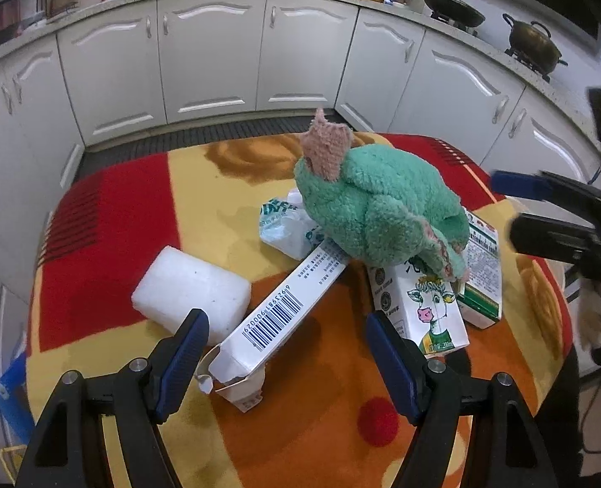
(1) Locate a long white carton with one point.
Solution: (278, 317)
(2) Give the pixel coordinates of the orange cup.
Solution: can't see any orange cup
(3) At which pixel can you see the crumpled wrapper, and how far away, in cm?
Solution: (284, 224), 16.9 centimetres
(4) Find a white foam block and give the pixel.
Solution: (192, 291)
